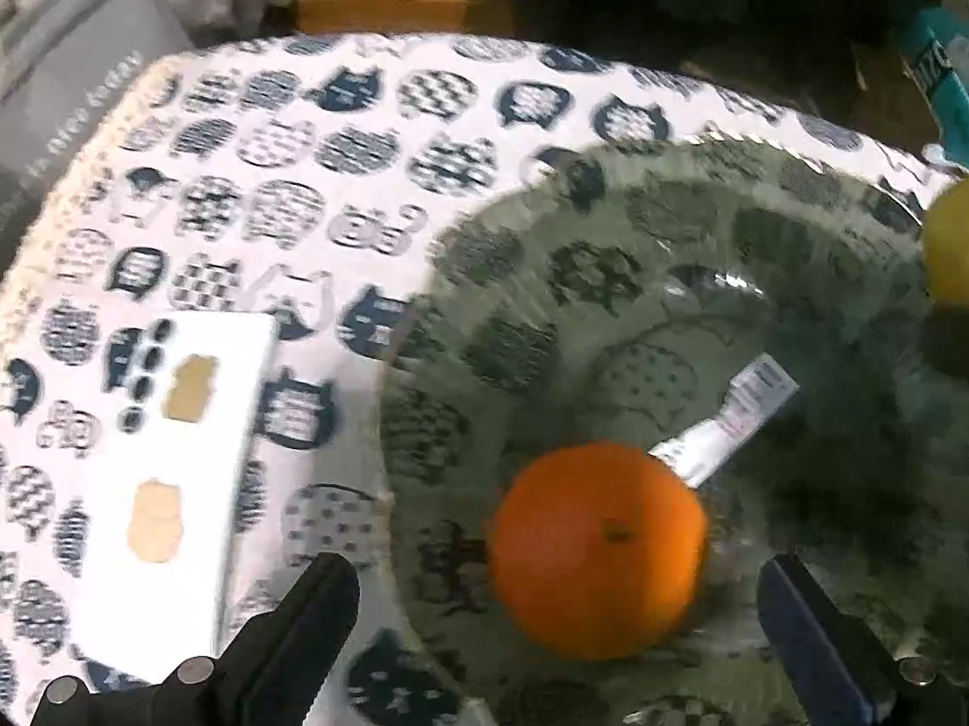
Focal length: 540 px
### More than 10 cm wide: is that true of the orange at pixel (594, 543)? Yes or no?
no

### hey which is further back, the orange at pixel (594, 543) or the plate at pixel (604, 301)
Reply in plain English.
In this photo, of the orange at pixel (594, 543) and the plate at pixel (604, 301), the more distant one is the plate.

